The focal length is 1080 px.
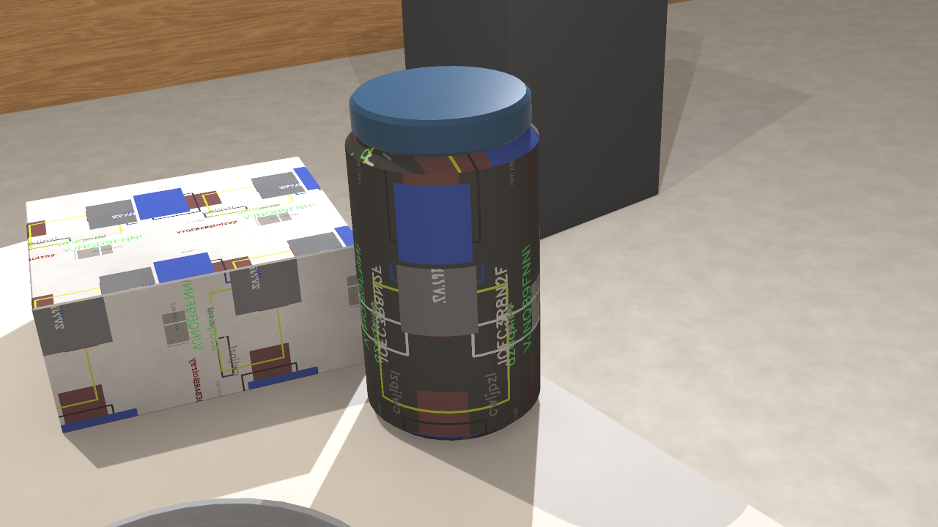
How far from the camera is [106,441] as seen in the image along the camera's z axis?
1.586 ft

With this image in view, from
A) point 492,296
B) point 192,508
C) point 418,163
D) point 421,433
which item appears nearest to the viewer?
point 192,508

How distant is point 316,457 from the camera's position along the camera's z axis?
0.47 m

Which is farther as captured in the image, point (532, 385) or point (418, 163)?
point (532, 385)

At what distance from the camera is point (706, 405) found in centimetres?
163.1

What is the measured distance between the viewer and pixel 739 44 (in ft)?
11.07

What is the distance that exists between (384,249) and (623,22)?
1.76 meters

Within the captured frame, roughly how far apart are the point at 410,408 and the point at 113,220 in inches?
7.49

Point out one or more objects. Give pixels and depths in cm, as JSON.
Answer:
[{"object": "jar", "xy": [447, 248], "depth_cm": 42.6}]

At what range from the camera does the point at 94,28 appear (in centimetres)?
301.8

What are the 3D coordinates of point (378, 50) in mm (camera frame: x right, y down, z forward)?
(-289, -679, 3431)

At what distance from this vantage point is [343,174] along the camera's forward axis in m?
2.51

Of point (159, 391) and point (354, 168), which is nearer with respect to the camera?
point (354, 168)

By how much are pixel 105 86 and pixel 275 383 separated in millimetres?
2802

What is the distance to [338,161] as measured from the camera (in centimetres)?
258.9

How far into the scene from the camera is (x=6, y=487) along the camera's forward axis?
45.7 cm

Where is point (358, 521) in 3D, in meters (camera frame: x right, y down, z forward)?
(-0.044, 0.103, 0.429)

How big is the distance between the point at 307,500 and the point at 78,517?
0.303 ft
